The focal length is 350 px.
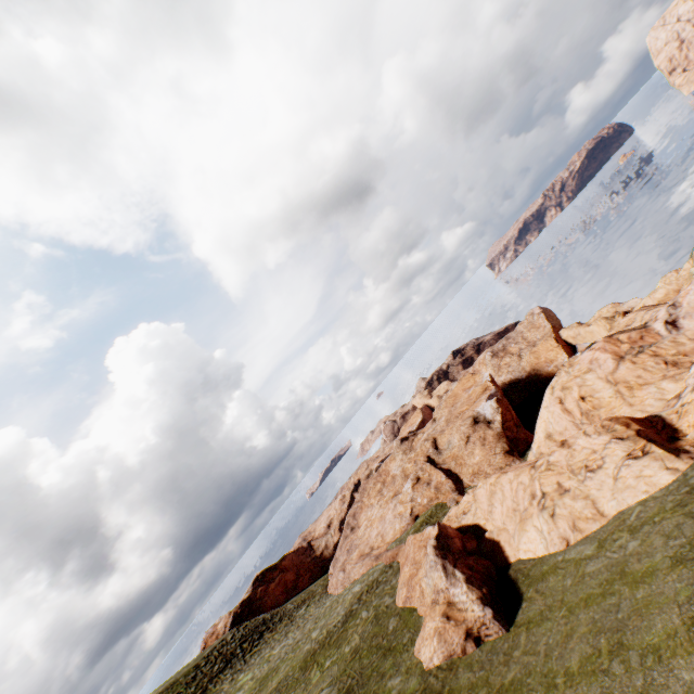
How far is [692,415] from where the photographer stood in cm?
1681

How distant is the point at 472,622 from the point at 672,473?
11.4 meters

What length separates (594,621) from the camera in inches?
460

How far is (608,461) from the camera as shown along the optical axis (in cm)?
1767

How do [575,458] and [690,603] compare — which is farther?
[575,458]

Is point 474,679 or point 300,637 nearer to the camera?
point 474,679

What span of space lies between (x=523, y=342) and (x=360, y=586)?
5466 cm

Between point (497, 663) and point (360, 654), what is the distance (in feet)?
36.6

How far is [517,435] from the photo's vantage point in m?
38.3

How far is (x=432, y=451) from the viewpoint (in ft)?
160

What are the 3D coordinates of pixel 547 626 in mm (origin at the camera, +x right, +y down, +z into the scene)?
(7833, 10932, 13586)

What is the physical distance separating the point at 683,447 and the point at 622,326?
26.1 meters

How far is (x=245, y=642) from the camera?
41.5 metres

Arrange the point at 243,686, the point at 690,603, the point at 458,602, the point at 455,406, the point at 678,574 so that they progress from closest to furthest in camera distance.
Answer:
the point at 690,603, the point at 678,574, the point at 458,602, the point at 243,686, the point at 455,406

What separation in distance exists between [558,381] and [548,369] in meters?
34.0

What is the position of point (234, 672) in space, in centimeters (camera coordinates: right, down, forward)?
(-1212, 3519, 3747)

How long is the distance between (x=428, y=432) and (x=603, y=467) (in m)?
41.6

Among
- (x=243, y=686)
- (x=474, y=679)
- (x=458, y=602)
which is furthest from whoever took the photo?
(x=243, y=686)

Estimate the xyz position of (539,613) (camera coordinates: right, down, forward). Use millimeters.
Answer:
(8151, 11274, 14695)

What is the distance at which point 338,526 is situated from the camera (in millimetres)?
72250

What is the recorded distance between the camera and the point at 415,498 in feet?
141

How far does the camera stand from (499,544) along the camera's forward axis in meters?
22.1

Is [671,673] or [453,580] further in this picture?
[453,580]
